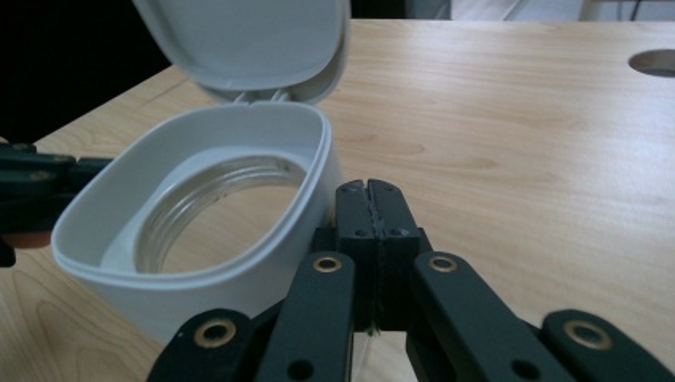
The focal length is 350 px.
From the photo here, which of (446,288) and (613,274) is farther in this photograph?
(613,274)

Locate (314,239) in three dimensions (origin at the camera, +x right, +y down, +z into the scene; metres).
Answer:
(-0.006, 0.013, 0.090)

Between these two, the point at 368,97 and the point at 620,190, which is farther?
the point at 368,97

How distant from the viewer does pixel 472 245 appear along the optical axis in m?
0.18

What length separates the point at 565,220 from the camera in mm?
184

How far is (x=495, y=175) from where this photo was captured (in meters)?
0.22

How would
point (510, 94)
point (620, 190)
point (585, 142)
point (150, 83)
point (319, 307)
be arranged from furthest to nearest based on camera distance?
1. point (150, 83)
2. point (510, 94)
3. point (585, 142)
4. point (620, 190)
5. point (319, 307)

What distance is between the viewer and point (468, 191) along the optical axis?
21.2 centimetres

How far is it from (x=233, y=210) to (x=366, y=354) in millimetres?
136

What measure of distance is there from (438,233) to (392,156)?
0.251ft

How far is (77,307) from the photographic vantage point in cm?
20.3

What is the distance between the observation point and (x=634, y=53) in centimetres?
28.9

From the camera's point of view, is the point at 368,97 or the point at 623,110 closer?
the point at 623,110

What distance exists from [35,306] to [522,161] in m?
0.32

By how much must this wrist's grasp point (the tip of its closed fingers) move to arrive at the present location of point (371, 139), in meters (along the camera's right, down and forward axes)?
(0.018, -0.047, 0.160)

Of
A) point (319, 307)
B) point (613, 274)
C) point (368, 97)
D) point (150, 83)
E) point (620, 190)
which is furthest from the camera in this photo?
point (150, 83)

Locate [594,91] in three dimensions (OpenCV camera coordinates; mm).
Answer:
(196, -75, 261)

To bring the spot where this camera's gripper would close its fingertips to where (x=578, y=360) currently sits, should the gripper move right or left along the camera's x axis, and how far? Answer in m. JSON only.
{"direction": "right", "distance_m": 0.026}

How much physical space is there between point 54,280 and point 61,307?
0.03m

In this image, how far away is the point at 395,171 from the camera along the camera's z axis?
0.786 ft

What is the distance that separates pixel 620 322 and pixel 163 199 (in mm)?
194

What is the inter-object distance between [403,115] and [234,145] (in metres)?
0.17

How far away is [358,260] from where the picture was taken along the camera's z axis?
80 mm

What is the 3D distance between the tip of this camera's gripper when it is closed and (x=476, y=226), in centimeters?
10.7

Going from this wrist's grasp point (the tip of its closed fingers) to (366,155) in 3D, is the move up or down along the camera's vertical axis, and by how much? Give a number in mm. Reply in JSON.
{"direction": "up", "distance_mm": 33}

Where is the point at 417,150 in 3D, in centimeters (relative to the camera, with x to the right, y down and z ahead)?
(5.9, -2.9, 25.1)

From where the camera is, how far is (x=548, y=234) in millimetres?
180
